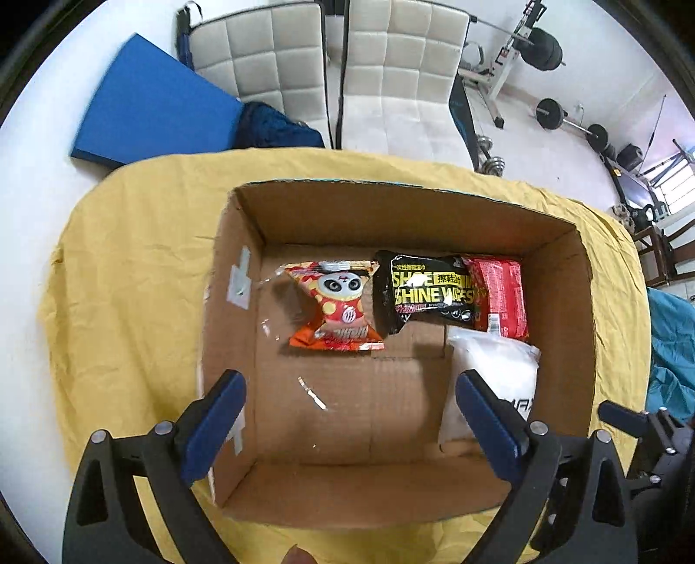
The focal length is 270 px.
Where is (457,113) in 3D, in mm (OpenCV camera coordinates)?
(582, -978, 1117)

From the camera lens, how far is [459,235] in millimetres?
250

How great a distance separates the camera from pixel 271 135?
0.608 meters

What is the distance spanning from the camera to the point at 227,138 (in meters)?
0.566

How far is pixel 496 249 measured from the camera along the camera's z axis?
10.72 inches

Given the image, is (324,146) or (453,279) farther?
(324,146)

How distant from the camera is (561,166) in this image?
1333 mm

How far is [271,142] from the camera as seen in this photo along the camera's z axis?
24.02 inches

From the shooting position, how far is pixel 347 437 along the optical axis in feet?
0.803

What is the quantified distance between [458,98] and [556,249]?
1.447 metres

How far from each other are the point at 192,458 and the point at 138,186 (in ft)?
1.363

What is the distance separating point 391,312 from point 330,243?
0.095 meters

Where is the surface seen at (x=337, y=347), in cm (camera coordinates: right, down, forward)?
(-1.1, 4.8, 23.8)

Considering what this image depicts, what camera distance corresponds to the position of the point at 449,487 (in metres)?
0.182

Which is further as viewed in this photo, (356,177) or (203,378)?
(356,177)

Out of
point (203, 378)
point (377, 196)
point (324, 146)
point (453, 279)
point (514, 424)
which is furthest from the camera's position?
point (324, 146)

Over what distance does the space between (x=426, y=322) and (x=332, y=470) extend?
0.606ft

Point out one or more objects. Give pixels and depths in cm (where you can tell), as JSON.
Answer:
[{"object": "open cardboard box", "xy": [577, 313], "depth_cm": 20.0}, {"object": "blue mat", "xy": [152, 104]}, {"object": "red packet", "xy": [500, 291], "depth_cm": 25.0}, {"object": "black shoe wipes pack", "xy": [428, 293], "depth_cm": 26.0}, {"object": "panda snack bag", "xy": [337, 304], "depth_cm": 21.5}, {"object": "white zip pouch", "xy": [500, 369], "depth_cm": 21.4}]
